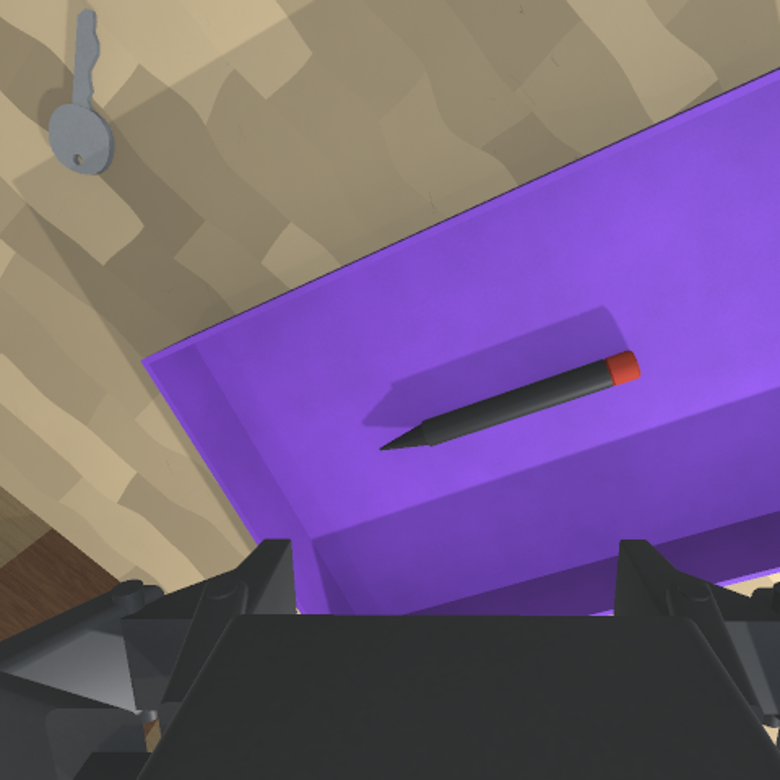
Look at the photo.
planar end effector move to the tray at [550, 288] ... 0.038 m right, 0.050 m up
fingertip distance (the marker) ... 0.116 m
the key left or right of hand ... left
gripper-frame vertical shift to the key ... 0.113 m up
fingertip-to-surface at [166, 454] distance ... 0.202 m
